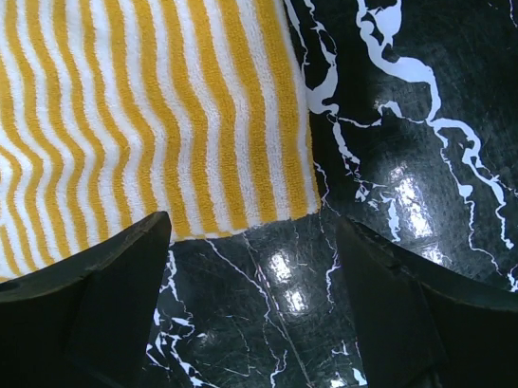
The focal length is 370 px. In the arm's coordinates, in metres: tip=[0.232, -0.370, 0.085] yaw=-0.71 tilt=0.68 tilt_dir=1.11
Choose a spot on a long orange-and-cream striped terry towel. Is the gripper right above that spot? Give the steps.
Long orange-and-cream striped terry towel: pixel (128, 83)
Going straight down, the gripper lands at: (269, 199)
Gap right in the image ≈ -0.076 m
Gap up in the image ≈ 0.058 m
Image right, in the arm's axes = (cos(yaw), sin(yaw)) = (cos(-0.71), sin(-0.71)) = (0.758, -0.652)
Image up, in the arm's axes = (-sin(yaw), cos(yaw)) = (0.652, 0.758)
Move = gap right × image right + gap up × image up = -0.076 × (0.758, -0.652) + 0.058 × (0.652, 0.758) = (-0.020, 0.094) m
New position = tip + move = (0.232, -0.370) + (-0.020, 0.094) = (0.212, -0.276) m
Distance to move = √((-0.020)² + 0.094²) = 0.096 m
Lined up (within 0.02 m)? 0.096 ≥ 0.02, so no
